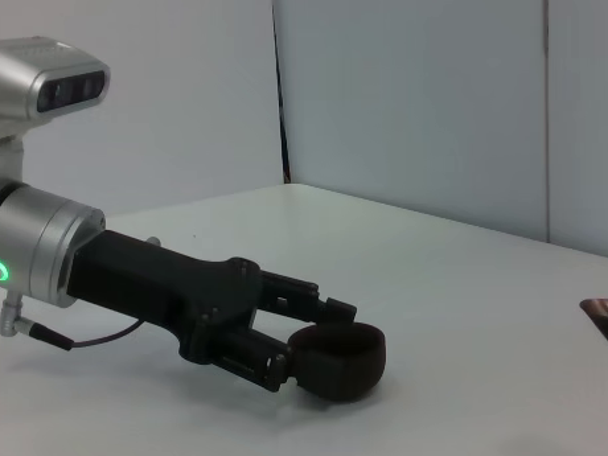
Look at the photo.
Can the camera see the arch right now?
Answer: no
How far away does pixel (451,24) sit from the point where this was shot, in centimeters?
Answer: 69.8 cm
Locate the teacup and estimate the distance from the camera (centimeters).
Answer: (340,362), 40.1 cm
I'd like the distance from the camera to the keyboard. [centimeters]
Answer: I can't spot any keyboard.
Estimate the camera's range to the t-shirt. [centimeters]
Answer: I can't spot any t-shirt.
